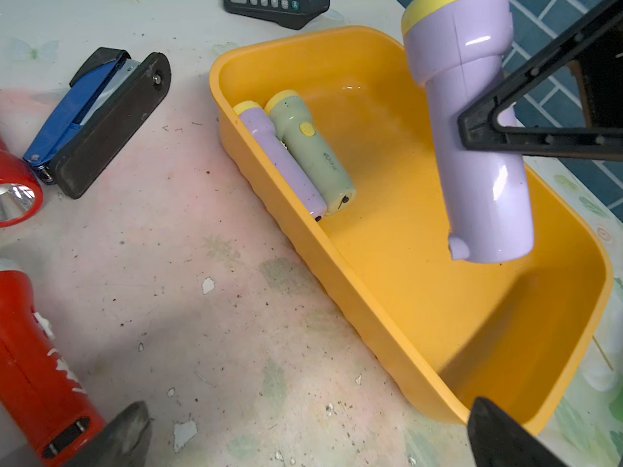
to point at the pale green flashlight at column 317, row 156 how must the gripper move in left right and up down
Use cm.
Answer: right: 0.8 cm, up: 0.2 cm
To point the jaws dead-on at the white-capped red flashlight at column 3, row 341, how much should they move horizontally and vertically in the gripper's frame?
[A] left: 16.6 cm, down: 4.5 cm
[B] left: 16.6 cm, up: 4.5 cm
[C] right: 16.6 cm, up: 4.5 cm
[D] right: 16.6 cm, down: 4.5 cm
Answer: A
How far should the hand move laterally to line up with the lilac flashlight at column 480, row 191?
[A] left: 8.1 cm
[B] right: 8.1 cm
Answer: B
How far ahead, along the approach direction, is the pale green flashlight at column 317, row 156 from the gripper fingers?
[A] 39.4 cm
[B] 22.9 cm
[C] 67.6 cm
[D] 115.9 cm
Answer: B
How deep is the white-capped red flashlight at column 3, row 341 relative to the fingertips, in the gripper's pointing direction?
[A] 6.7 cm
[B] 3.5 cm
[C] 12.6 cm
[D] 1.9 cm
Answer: A
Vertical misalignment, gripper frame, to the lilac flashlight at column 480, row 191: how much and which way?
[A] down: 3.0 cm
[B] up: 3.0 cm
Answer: B
